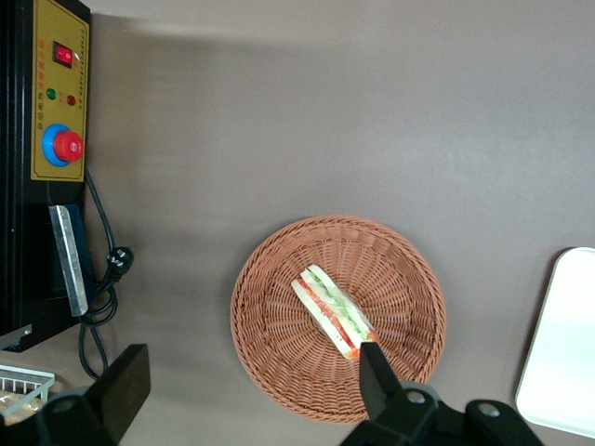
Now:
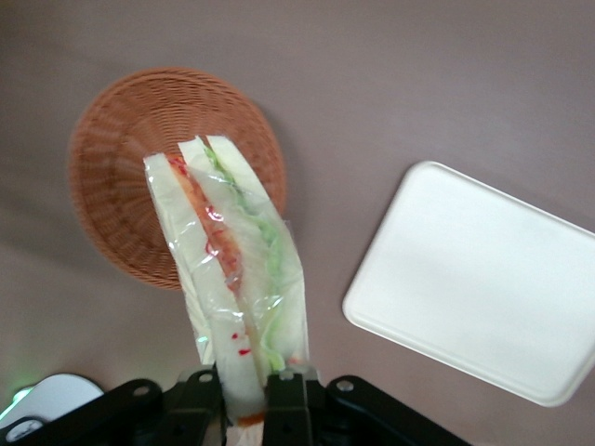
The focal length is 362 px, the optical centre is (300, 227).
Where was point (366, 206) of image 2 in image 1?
[519, 301]
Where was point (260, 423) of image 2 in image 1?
moved
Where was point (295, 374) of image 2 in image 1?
on the gripper
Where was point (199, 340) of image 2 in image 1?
moved
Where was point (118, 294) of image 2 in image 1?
[279, 428]
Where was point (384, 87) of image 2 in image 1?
[514, 187]
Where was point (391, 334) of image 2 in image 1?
[576, 427]
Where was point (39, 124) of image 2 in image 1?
[187, 281]
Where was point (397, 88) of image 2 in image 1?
[527, 185]
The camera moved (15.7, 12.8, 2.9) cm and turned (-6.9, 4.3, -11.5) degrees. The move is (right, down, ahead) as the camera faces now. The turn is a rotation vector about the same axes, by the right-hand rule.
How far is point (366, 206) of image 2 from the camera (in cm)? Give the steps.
In image 1: (519, 301)
Lens distortion: small
Without the rotation = (519, 301) rotated by (6.9, -4.3, 11.5) degrees = (466, 291)
Shift in x = 466 - 366 = 100 px
Pixels from centre = 466 - 300 = 166 px
Depth = (focal length × move right - pixels from centre × move ahead) / shift = (362 × 15.7 - 166 × 2.9) / 100 = (5683.4 - 481.4) / 100 = 5202 / 100 = 52.0 cm
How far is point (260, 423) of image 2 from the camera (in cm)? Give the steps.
In image 1: it moved, so can't triangulate
Depth by eye ≈ 11.6 cm
